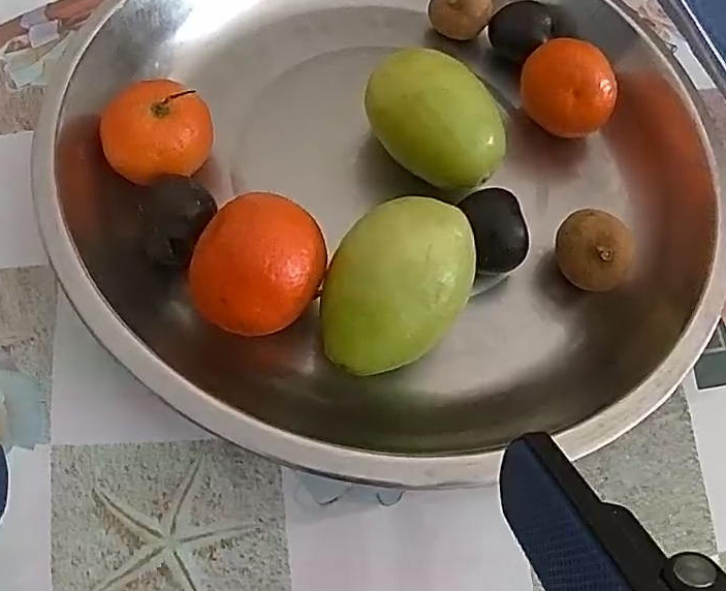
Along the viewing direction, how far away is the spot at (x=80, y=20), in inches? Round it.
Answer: 9 in.
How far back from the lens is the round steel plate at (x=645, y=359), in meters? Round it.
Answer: 0.17 m.
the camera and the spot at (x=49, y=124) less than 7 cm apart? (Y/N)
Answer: N.
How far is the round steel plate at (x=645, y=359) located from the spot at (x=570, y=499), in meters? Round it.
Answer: 0.09 m.
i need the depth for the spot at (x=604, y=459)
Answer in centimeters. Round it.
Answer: 18 cm.
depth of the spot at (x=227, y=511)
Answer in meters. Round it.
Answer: 0.16 m.
